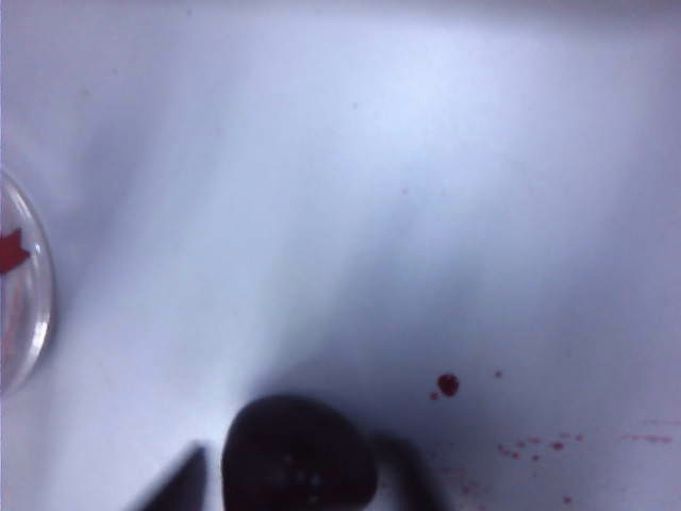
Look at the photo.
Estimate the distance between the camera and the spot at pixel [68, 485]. ~12.8 centimetres
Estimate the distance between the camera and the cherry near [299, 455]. ~9.0 centimetres
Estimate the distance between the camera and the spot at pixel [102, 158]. ~12.0 centimetres
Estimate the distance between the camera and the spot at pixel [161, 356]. ~12.0 centimetres
